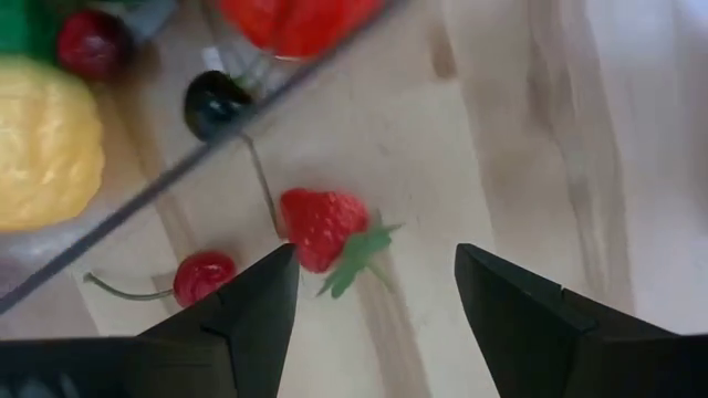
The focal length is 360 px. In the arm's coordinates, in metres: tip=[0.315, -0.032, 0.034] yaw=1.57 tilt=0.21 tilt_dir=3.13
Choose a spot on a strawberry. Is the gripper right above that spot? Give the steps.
Strawberry: at (322, 228)
Spot straight below the gripper: (377, 227)
Offset right in the image: about -0.021 m
Offset up in the image: about 0.005 m
Image right, in the arm's axes = (cos(yaw), sin(yaw)) = (cos(1.57), sin(1.57)) = (0.001, 1.000)
Image up, in the arm's axes = (-sin(yaw), cos(yaw)) = (-1.000, 0.001)
Move = offset right * image right + offset up * image up = -0.021 * (0.001, 1.000) + 0.005 * (-1.000, 0.001) = (-0.005, -0.021) m
New position = tip + move = (0.315, -0.032) + (-0.005, -0.021) = (0.310, -0.053) m
Distance to move = sqrt((-0.005)^2 + (-0.021)^2) = 0.022 m
Lined up (within 0.02 m)? 0.022 >= 0.02, so no
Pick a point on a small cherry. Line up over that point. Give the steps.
Small cherry: at (204, 275)
Spot straight below the gripper: (377, 227)
Offset right in the image: about -0.066 m
Offset up in the image: about -0.015 m
Image right, in the arm's axes = (cos(yaw), sin(yaw)) = (cos(1.57), sin(1.57)) = (0.001, 1.000)
Image up, in the arm's axes = (-sin(yaw), cos(yaw)) = (-1.000, 0.001)
Move = offset right * image right + offset up * image up = -0.066 * (0.001, 1.000) + (-0.015) * (-1.000, 0.001) = (0.015, -0.066) m
New position = tip + move = (0.315, -0.032) + (0.015, -0.066) = (0.330, -0.098) m
Distance to move = sqrt(0.015^2 + (-0.066)^2) = 0.068 m
Already lined up (within 0.02 m)? 0.068 >= 0.02, so no
